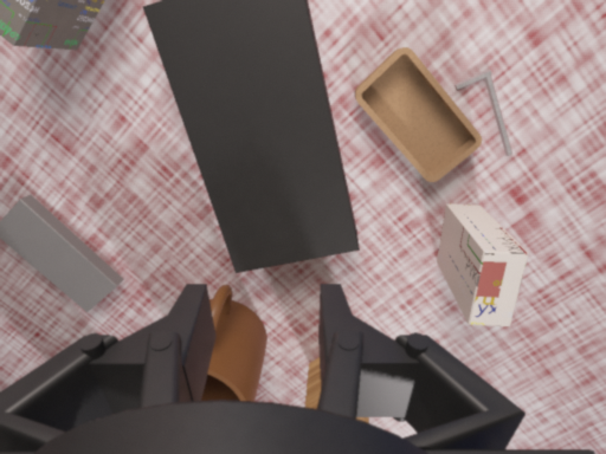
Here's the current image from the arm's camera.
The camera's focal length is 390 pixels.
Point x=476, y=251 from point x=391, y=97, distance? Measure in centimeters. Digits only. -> 13.0
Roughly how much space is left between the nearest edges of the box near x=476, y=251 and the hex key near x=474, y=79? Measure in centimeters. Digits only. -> 4.4
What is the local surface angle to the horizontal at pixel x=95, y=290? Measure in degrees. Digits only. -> 0
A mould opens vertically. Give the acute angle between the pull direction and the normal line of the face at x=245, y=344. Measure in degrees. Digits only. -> 89
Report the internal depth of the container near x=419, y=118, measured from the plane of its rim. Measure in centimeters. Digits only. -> 1.5
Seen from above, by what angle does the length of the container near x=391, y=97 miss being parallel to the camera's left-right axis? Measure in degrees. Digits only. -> 46
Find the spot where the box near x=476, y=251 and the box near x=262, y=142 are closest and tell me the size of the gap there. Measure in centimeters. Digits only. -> 7.2
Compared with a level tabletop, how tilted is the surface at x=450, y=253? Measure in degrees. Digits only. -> 90
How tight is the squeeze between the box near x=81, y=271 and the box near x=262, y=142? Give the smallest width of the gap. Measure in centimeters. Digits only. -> 12.8
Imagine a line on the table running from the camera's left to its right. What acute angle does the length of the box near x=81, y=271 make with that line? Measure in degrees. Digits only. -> 49
